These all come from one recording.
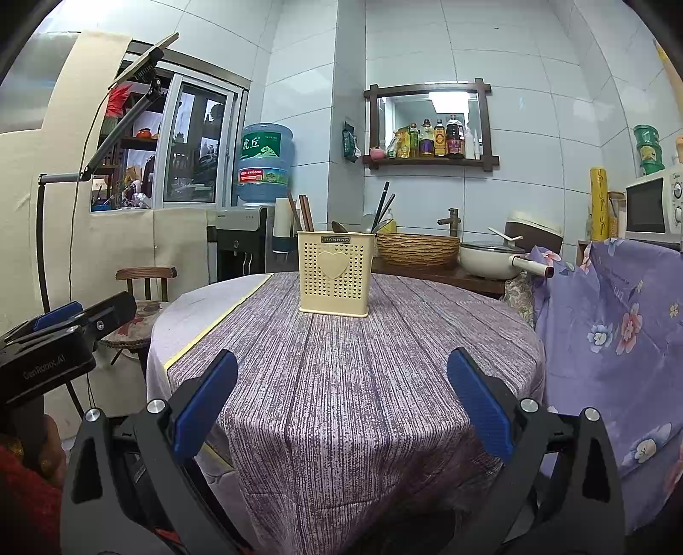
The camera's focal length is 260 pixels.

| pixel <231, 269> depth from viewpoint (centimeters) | 121 |
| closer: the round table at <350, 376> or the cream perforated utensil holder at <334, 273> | round table |
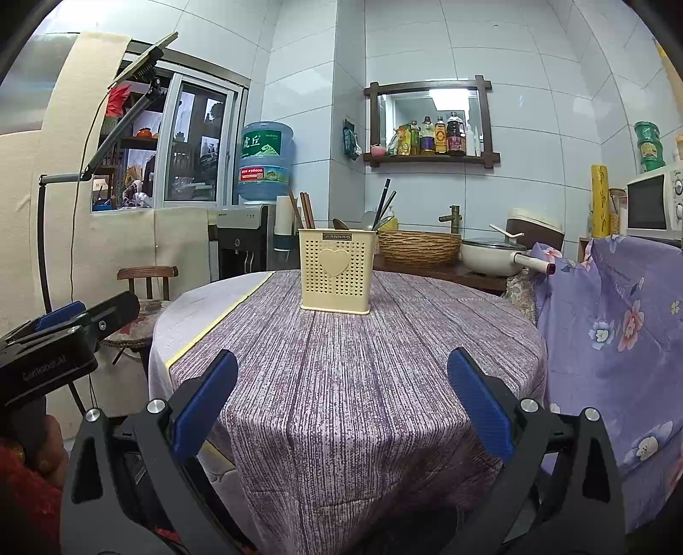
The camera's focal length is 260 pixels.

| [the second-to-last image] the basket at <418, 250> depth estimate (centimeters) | 101 |
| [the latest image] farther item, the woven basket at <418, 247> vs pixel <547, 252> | woven basket at <418, 247> |
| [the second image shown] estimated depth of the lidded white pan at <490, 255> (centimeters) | 84 |
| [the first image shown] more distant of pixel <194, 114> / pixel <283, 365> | pixel <194, 114> |
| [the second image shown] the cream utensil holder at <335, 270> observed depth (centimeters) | 48 |
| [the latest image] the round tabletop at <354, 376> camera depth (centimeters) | 28 |
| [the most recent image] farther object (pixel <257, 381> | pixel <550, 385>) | pixel <550, 385> |
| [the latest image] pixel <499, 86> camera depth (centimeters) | 101 |
